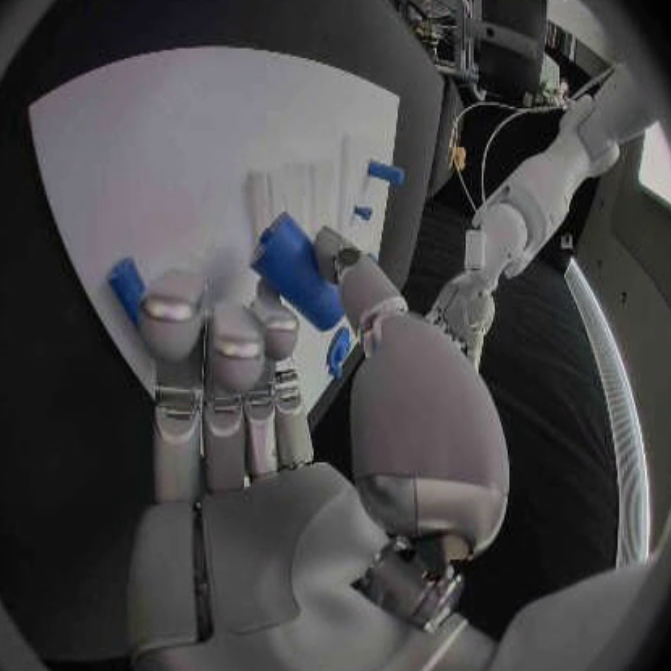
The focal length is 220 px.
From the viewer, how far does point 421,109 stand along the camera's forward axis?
0.346 metres

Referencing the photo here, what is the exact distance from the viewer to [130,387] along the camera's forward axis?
9.4cm

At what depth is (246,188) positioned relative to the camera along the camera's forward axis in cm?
12.6

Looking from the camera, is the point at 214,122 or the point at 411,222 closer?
the point at 214,122

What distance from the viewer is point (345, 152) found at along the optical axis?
199 millimetres

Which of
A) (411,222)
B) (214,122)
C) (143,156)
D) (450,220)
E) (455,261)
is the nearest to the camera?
(143,156)

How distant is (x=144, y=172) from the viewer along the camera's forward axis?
0.224ft

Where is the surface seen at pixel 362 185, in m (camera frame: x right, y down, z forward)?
(0.037, -0.152, 0.252)

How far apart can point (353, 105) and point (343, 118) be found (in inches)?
0.91

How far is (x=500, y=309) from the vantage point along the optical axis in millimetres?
1283

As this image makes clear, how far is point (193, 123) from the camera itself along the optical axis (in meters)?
0.079

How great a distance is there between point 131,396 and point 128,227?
0.083 meters

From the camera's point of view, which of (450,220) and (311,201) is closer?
(311,201)

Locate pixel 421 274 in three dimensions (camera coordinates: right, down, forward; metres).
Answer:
(0.596, -0.338, 1.435)

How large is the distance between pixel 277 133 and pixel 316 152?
0.155 ft

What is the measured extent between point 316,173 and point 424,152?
46.1cm

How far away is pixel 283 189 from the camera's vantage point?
15.4 centimetres

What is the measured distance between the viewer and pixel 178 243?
100mm

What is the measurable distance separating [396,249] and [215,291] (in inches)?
19.64

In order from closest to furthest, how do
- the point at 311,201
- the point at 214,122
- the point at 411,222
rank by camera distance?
the point at 214,122, the point at 311,201, the point at 411,222

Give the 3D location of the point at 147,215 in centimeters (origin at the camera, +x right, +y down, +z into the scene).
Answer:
(-9.4, -5.0, 7.8)

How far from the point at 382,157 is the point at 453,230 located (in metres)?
1.947

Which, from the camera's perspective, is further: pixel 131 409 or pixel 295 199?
pixel 295 199
